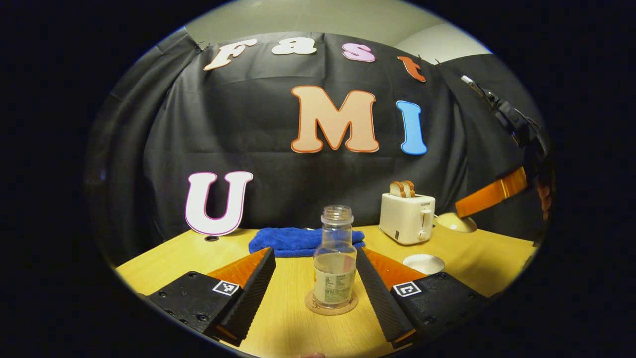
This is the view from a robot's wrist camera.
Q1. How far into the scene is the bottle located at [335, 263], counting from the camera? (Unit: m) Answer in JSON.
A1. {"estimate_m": 0.158}

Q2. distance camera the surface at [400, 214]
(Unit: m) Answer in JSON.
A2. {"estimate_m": 0.420}

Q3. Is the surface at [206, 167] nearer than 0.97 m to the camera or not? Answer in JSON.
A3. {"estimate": true}

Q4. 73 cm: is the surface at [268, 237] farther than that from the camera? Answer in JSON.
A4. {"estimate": false}

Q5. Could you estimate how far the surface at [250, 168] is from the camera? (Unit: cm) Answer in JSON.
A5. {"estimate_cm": 55.0}

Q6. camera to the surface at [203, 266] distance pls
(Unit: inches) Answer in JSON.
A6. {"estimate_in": 10.0}

